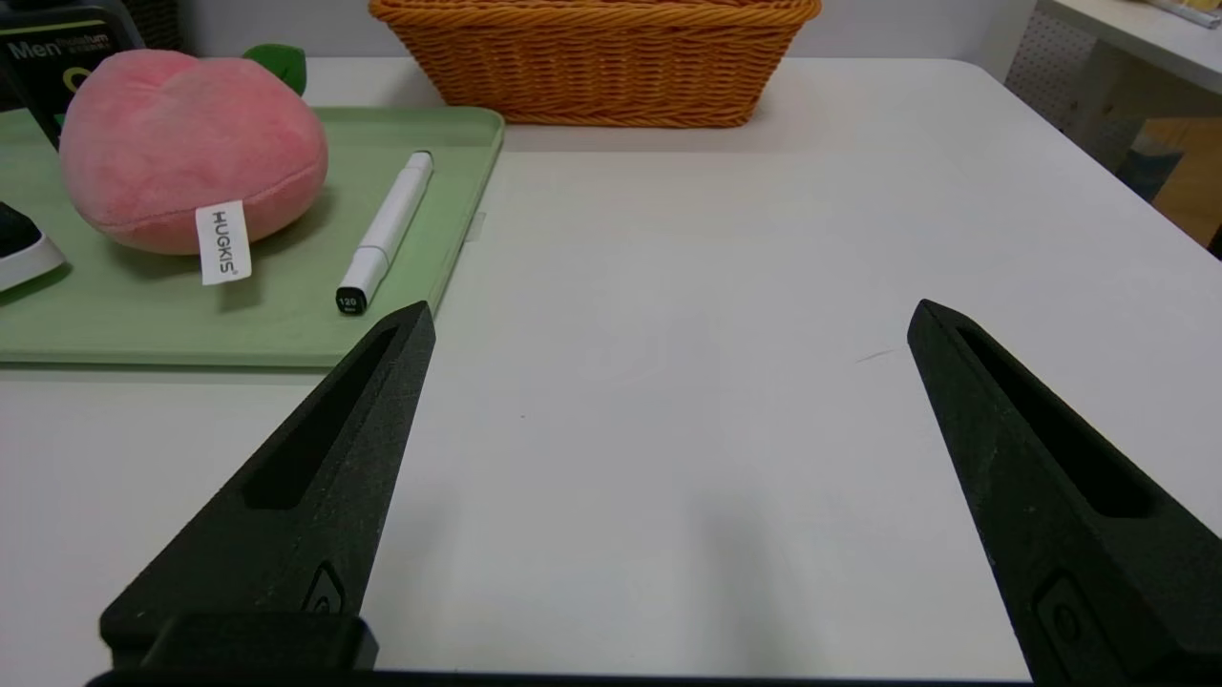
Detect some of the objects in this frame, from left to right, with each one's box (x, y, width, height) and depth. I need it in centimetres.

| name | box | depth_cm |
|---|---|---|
| green tray | [0, 108, 503, 259] | 29.3 |
| black and white object | [0, 202, 66, 89] | 28.9 |
| pink peach plush toy | [60, 50, 267, 205] | 27.5 |
| black and white object | [196, 199, 57, 87] | 28.0 |
| white marker pen | [336, 152, 96, 163] | 29.5 |
| orange wicker basket | [369, 0, 452, 128] | 40.8 |

